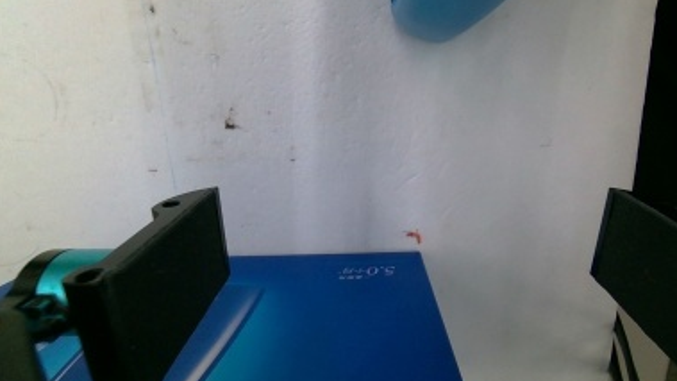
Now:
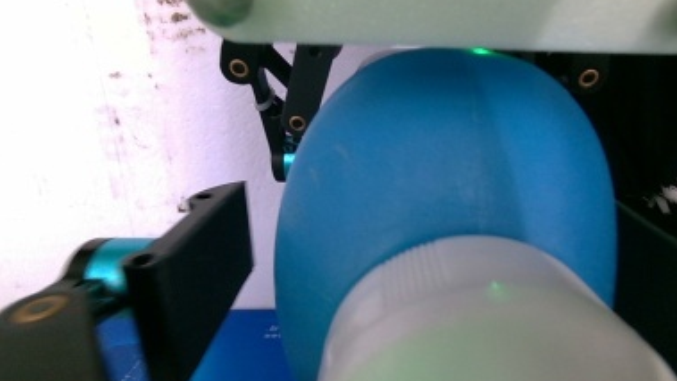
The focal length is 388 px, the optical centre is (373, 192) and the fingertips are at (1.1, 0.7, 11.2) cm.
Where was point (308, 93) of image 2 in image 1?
out of view
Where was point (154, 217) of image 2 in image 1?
[195, 136]
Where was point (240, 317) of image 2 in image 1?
[295, 261]
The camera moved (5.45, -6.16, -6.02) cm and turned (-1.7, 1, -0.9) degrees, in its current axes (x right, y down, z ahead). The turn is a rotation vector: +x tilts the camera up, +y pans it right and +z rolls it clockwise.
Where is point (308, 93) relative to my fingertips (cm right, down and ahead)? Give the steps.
Match in image 1: out of view, so can't triangulate
Depth by eye ≈ 14.6 cm
Right of the camera = (x - centre x) × depth / focal length = (308 - 373) × 14.6 / 388 = -2.4 cm
Down from the camera = (y - centre y) × depth / focal length = (93 - 192) × 14.6 / 388 = -3.7 cm
Offset = (right, down, depth) - fingertips = (-2.4, -3.7, 14.6) - (1.1, 0.7, 11.2) = (-3.5, -4.4, 3.4) cm
Would closing now pinch that exact spot? no
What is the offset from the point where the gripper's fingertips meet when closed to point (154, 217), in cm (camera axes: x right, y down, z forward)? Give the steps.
Match in image 1: (195, 136)
Lens distortion: small
Corrected for the turn = (195, 136) rotated by (1.7, -1, 0.9) degrees = (187, 121)
Parallax in y = 121 - 217 = -96 px
Pixels from centre = 121 - 192 = -71 px
Depth = (focal length × move down - pixels from centre × move ahead) / parallax = (388 × (-6.16) - (-71) × (-6.02)) / (-96) = (-2390.08 - 427.42) / (-96) = -2817.5 / (-96) = 29.3 cm
Right of the camera = (x - centre x) × depth / focal length = (154 - 373) × 29.3 / 388 = -16.5 cm
Down from the camera = (y - centre y) × depth / focal length = (217 - 192) × 29.3 / 388 = 1.9 cm
Offset = (right, down, depth) - fingertips = (-16.5, 1.9, 29.3) - (1.1, 0.7, 11.2) = (-17.6, 1.2, 18.1) cm
Would closing now pinch that exact spot? no
